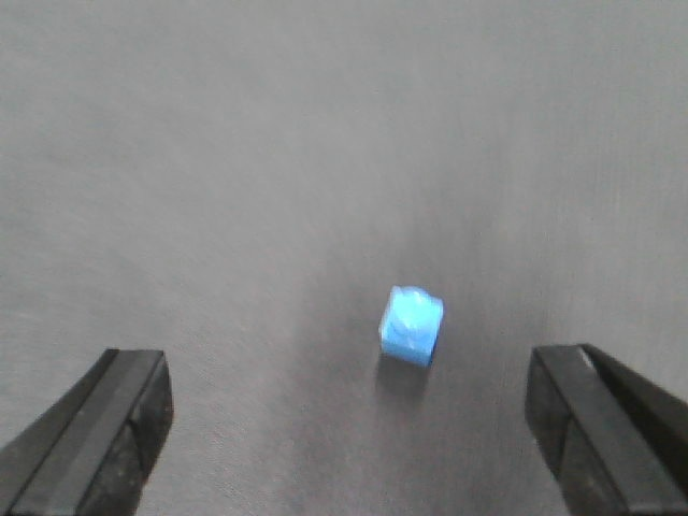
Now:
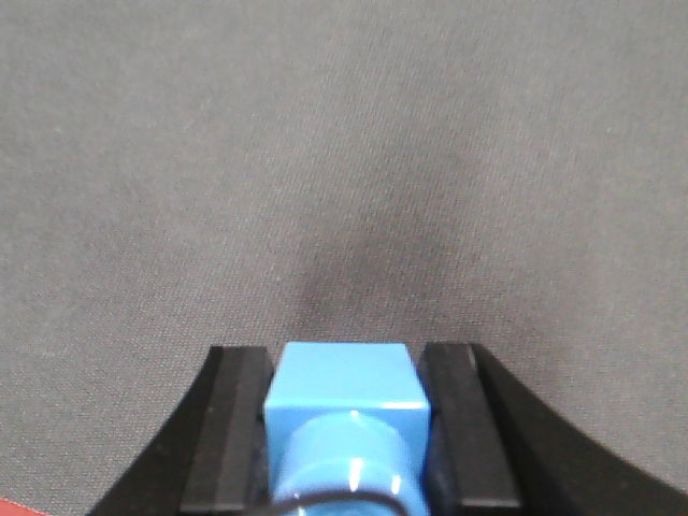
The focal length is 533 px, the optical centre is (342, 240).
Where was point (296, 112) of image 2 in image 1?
[252, 199]
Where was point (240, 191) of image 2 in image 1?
[211, 261]
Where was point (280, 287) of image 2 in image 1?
[243, 331]
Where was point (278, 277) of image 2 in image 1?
[242, 324]
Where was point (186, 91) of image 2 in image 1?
[170, 191]
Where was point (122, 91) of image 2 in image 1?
[122, 195]
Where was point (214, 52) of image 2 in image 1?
[191, 161]
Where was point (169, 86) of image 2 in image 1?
[157, 188]
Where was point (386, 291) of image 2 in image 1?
[325, 328]
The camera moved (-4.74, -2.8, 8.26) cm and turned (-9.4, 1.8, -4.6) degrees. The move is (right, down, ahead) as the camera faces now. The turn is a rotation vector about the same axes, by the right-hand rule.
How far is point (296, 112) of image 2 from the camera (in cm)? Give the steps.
In image 1: (252, 199)
Lens distortion: small
Without the rotation = (252, 199) rotated by (9.4, -1.8, 4.6) degrees = (239, 101)
Parallax in x = 239 - 296 = -57 px
Pixels from centre = 239 - 342 = -103 px
Depth = (focal length * move right - pixels from centre * move ahead) / parallax = (533 * (-4.74) - (-103) * 8.26) / (-57) = (-2526.42 - (-850.78)) / (-57) = -1675.64 / (-57) = 29.4 cm
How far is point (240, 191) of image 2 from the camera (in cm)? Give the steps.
In image 1: (211, 261)
Lens distortion: small
Without the rotation = (211, 261) rotated by (9.4, -1.8, 4.6) degrees = (194, 162)
Parallax in x = 194 - 240 = -46 px
Pixels from centre = 194 - 342 = -148 px
Depth = (focal length * move right - pixels from centre * move ahead) / parallax = (533 * (-4.74) - (-148) * 8.26) / (-46) = (-2526.42 - (-1222.48)) / (-46) = -1303.94 / (-46) = 28.3 cm
